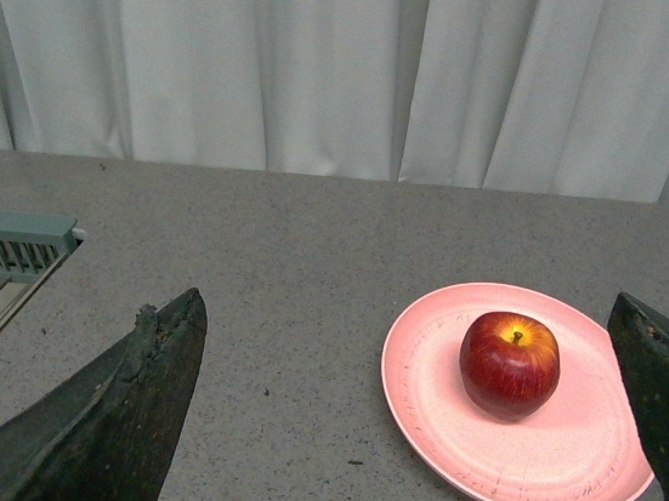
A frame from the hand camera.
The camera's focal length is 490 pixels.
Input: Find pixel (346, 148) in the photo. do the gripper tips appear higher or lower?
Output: Lower
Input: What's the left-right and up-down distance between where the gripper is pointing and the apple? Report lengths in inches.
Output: Right: 4.0 inches and down: 8.0 inches
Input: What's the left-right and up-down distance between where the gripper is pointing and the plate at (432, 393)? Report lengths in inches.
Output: Right: 2.1 inches and down: 10.4 inches
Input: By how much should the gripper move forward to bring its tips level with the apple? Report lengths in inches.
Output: 7.0 inches
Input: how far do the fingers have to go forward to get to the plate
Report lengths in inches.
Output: 7.9 inches
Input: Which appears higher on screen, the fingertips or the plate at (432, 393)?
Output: The fingertips
